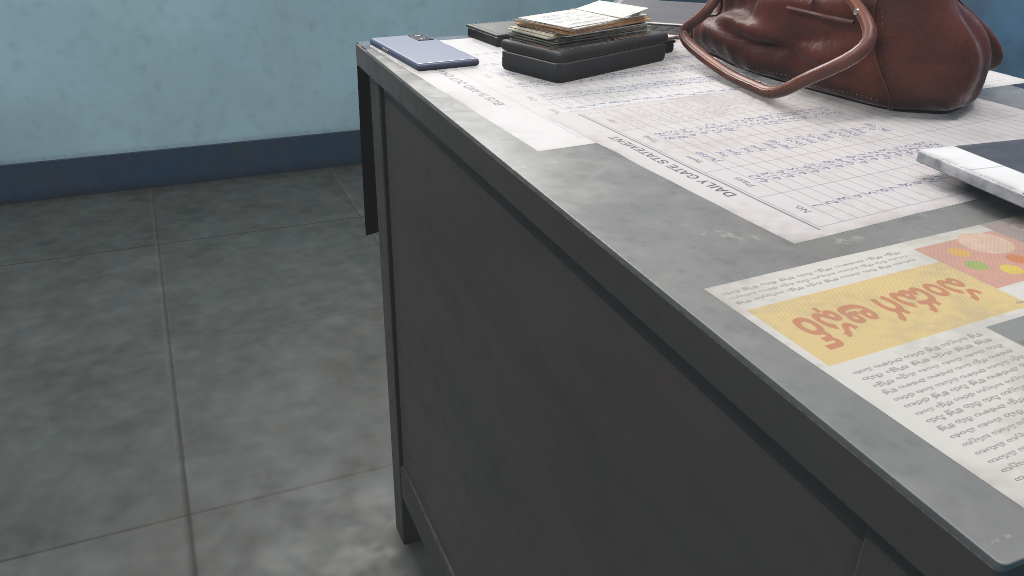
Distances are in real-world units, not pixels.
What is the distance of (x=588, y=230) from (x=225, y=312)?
1602 millimetres

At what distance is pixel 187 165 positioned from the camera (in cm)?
264.4

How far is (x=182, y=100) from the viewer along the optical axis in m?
2.56

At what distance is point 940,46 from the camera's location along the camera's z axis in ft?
2.31

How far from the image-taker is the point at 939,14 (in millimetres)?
697

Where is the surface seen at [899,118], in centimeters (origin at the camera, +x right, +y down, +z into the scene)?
(34.5, -15.1, 73.7)

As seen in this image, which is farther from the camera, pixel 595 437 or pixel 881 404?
pixel 595 437

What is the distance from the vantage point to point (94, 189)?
2566mm

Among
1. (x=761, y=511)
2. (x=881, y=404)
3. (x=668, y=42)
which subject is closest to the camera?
(x=881, y=404)

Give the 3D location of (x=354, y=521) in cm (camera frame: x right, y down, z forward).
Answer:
(-25.5, 37.8, 134.0)

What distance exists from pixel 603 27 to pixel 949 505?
645 mm

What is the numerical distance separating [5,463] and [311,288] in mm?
778

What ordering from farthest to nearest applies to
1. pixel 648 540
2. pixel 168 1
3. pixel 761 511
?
pixel 168 1, pixel 648 540, pixel 761 511

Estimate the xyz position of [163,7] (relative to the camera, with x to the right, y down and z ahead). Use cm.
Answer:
(-102.2, -82.3, 242.9)

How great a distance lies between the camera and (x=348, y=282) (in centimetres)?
208.1

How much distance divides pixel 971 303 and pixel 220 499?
48.94 inches

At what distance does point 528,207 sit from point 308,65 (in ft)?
7.48

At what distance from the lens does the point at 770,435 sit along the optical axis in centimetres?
37.1

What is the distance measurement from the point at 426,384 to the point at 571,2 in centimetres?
224.2

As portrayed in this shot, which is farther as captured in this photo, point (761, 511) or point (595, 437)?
point (595, 437)

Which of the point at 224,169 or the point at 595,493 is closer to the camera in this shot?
the point at 595,493

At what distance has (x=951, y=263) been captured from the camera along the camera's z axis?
47.2 cm

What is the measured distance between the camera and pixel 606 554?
598mm
